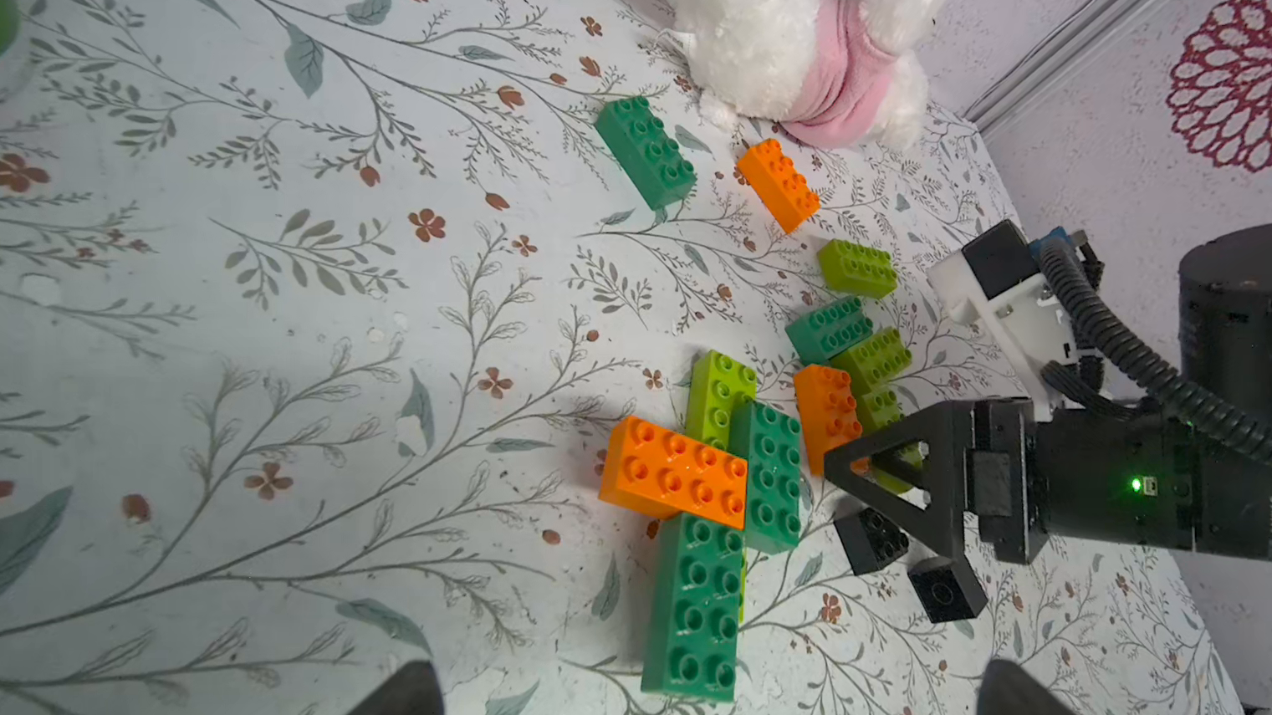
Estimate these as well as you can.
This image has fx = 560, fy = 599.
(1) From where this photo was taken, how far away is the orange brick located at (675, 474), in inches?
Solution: Depth: 9.5 in.
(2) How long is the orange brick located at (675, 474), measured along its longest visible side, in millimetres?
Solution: 67 mm.
